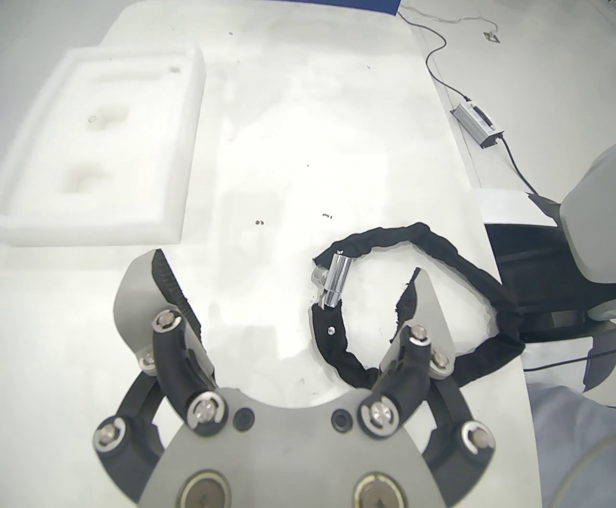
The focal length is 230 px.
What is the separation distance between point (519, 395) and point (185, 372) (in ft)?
1.06

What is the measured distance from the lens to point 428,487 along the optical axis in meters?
0.05

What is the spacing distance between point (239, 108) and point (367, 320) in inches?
13.22

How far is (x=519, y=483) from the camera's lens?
0.614 feet

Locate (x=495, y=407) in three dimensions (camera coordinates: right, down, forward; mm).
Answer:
(200, 149, 213)

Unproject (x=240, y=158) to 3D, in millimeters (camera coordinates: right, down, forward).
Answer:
(-71, -131, 299)

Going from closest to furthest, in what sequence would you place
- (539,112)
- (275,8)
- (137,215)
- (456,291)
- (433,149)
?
1. (137,215)
2. (456,291)
3. (433,149)
4. (275,8)
5. (539,112)

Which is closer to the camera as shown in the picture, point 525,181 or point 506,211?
point 506,211

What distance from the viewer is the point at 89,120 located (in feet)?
0.87

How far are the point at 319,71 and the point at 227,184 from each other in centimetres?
26.6

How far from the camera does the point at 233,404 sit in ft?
0.20

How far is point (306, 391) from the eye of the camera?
209 mm

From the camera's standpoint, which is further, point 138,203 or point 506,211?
point 506,211

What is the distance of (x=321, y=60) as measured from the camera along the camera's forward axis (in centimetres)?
38.3

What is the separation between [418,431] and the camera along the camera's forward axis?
7.88 inches

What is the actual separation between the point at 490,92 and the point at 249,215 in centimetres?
202.8

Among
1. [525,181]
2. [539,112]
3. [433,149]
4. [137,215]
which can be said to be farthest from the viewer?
[539,112]

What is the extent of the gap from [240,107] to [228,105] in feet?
0.06

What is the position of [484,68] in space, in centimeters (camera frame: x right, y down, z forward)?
(134.3, -134.1, 148.6)

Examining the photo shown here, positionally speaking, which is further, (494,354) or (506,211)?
(506,211)

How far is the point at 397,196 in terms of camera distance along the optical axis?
0.30 metres

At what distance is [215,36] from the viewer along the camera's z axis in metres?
0.39
